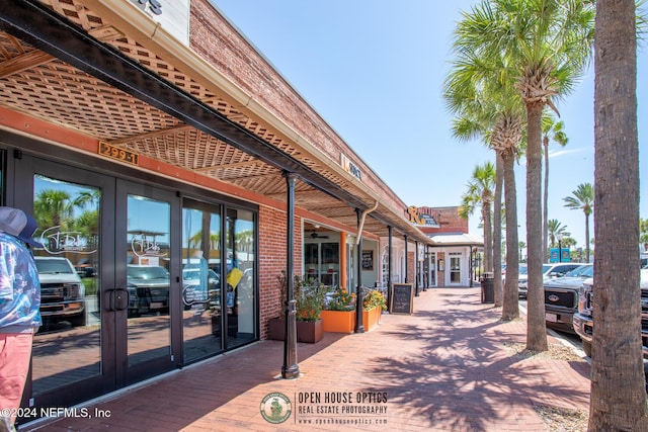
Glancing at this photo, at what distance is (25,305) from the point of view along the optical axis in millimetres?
2799

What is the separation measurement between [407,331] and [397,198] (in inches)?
312

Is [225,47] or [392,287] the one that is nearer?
[225,47]

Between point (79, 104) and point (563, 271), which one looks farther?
point (563, 271)

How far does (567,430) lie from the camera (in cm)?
374

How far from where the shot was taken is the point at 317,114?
7.95m

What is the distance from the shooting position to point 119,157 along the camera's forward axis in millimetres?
4574

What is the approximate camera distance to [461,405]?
4375 mm

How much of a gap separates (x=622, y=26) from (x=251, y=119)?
323cm

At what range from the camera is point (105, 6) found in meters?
2.06

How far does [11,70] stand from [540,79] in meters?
7.78

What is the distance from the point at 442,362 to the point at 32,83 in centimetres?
604

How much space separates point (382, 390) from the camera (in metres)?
4.84

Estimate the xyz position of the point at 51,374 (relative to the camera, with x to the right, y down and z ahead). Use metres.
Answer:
(-2.62, 1.53, 3.89)

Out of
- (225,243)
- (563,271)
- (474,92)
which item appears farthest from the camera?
(563,271)

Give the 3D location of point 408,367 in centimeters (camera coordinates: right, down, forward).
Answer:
(122, 220, 587)

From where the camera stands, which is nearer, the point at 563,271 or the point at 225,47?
the point at 225,47

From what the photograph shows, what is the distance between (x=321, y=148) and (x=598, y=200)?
17.6 ft

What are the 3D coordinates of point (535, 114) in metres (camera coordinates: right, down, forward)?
(3.93, -1.89, 7.55)

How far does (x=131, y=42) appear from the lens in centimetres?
243

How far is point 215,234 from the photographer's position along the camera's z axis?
21.1 ft

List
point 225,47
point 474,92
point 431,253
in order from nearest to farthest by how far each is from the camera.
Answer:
point 225,47
point 474,92
point 431,253

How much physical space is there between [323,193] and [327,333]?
3034 millimetres
